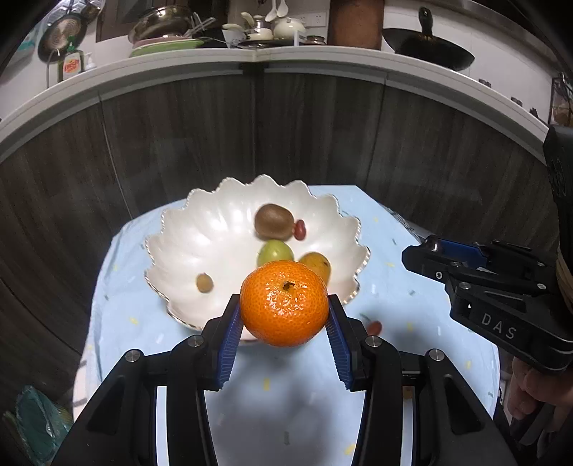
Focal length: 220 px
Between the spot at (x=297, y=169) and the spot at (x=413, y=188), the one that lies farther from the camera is the spot at (x=297, y=169).
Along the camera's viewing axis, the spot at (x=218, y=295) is 0.266 m out.
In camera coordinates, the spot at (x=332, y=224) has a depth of 0.328 m.
